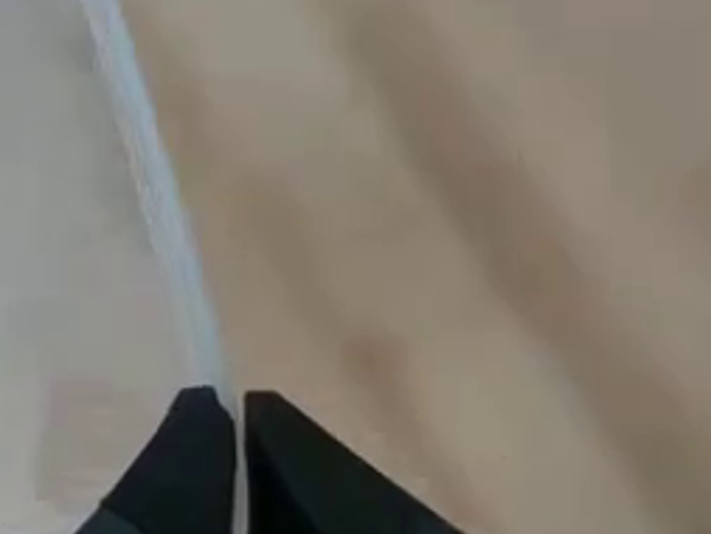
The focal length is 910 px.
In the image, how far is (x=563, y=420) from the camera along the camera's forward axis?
255 millimetres

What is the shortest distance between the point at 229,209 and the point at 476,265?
3.19 inches

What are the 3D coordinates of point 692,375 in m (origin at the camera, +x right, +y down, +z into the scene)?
(0.082, 0.027, 0.250)

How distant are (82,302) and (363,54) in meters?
0.125

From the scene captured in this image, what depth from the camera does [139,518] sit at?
0.228 feet

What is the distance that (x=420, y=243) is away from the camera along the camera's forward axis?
277 mm

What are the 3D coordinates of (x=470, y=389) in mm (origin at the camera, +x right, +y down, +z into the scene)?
(30, 34, 263)

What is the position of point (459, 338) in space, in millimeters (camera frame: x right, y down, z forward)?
(27, 20, 267)

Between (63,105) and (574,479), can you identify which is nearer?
(574,479)

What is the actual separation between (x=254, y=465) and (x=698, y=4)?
0.226 metres

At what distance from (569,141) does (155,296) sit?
5.31 inches

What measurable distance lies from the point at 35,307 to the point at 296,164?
10.6 cm

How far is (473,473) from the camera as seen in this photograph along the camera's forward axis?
0.258 m

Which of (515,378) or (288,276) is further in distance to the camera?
(288,276)

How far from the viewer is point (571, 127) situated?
0.892 feet

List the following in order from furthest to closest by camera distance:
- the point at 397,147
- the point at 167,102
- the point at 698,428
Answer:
the point at 167,102 > the point at 397,147 > the point at 698,428

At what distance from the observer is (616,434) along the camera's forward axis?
251 mm

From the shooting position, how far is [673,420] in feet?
0.815

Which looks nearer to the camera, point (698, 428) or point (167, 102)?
point (698, 428)

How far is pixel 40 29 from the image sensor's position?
0.335m

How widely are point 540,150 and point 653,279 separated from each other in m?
0.047

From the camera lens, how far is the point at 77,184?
1.033 feet

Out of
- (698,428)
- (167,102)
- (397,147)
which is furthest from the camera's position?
(167,102)
